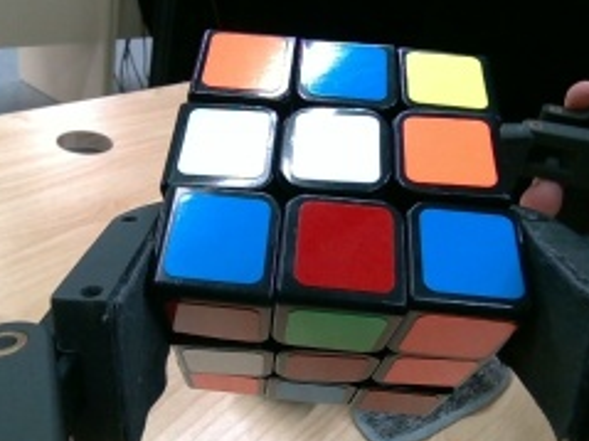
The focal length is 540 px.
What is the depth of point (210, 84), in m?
0.10
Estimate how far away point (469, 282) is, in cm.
8.2
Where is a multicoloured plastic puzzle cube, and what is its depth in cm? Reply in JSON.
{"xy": [341, 272], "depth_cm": 8.2}
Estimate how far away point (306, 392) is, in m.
0.12
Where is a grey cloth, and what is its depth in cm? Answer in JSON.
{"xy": [395, 432], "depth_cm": 27.5}
